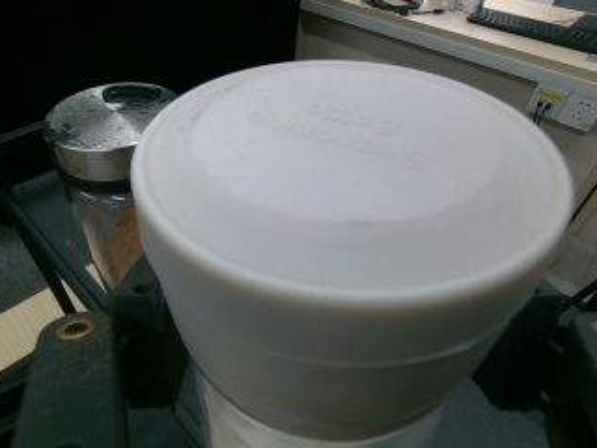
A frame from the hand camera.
Q: the depth at the broad white lid located at (351, 178)?
A: 0.059 m.
Q: Which one is deeper in the image, the spot at (49, 193) or the spot at (81, 182)?
A: The spot at (49, 193).
Q: What's the distance from my viewpoint to the spot at (291, 126)?
A: 0.067 m.
Q: How far would I have to move to get from the spot at (49, 193) to the spot at (120, 38) in a straight line?
A: 1.059 m.
Q: Estimate the distance that separates the spot at (291, 126) and the broad white lid located at (351, 178).
A: 0.015 m.
